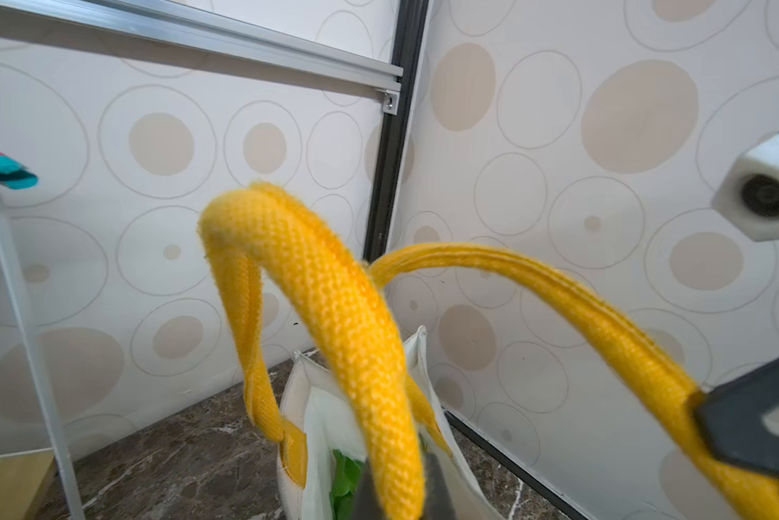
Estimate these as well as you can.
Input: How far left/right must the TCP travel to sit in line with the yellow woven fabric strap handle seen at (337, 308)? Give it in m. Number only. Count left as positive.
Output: 0.011
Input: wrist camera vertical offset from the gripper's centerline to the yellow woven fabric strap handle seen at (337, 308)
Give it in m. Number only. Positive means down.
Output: -0.052
